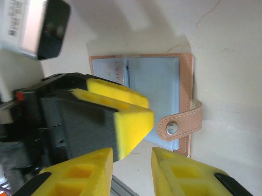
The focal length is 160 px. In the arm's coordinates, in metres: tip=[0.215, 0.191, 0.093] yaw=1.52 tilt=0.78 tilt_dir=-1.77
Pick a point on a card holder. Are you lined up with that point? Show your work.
Card holder: at (164, 94)
Spot straight below the gripper: (173, 127)
Offset right in the image ≈ -0.030 m
Offset up in the image ≈ 0.012 m
Image right, in the arm's axes = (cos(yaw), sin(yaw)) = (cos(1.52), sin(1.52)) = (0.051, 0.999)
Image up, in the arm's axes = (-sin(yaw), cos(yaw)) = (-0.999, 0.051)
Move = offset right × image right + offset up × image up = -0.030 × (0.051, 0.999) + 0.012 × (-0.999, 0.051) = (-0.014, -0.029) m
New position = tip + move = (0.215, 0.191) + (-0.014, -0.029) = (0.201, 0.162) m
Distance to move = √((-0.014)² + (-0.029)²) = 0.032 m
Lined up (within 0.02 m)? 0.032 ≥ 0.02, so no
